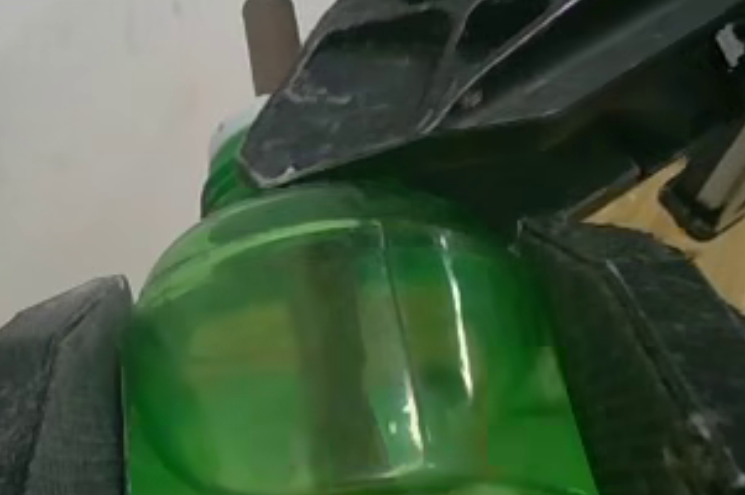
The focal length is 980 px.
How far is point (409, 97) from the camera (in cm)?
9.8
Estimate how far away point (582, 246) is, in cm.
9.1
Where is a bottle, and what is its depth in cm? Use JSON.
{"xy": [350, 439], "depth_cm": 8.5}
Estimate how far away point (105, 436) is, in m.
0.088
